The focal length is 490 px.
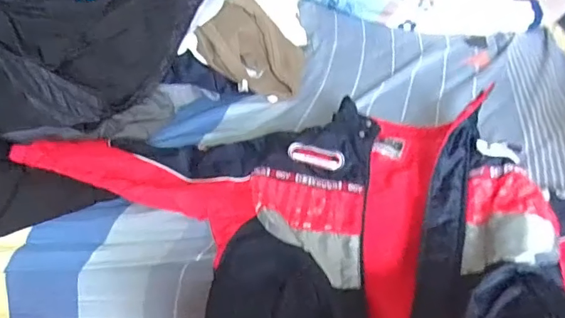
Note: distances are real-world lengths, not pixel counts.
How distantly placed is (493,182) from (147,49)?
58.6 centimetres

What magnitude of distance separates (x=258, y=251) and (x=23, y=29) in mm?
577

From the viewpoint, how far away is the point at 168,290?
0.771m

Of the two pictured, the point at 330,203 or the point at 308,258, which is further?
the point at 330,203

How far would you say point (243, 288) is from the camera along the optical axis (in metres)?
0.559

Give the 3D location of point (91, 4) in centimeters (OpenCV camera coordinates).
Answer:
(-33.6, -27.3, 84.8)

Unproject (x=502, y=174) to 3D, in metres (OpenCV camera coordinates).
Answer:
(0.300, 0.020, 0.684)

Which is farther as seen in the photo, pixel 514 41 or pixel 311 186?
pixel 514 41

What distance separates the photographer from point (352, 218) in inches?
28.14

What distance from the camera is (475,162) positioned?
710 mm

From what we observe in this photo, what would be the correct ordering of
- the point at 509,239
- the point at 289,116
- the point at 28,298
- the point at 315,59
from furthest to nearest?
the point at 315,59 → the point at 289,116 → the point at 28,298 → the point at 509,239

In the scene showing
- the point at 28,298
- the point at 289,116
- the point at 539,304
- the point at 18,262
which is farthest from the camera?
the point at 289,116

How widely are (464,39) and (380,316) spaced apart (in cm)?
87.3

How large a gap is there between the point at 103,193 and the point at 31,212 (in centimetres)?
11.8

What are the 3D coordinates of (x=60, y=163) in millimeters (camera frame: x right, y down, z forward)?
(-353, 7, 764)

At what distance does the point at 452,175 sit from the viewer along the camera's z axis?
701mm

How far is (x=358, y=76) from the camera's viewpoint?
109.1 centimetres

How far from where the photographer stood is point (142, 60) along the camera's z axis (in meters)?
0.839

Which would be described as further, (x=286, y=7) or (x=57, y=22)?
(x=286, y=7)

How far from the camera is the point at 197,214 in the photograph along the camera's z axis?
2.340ft

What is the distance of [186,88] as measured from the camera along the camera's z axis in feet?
3.286

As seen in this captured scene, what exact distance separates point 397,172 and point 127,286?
1.509 feet

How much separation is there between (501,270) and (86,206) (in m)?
0.577
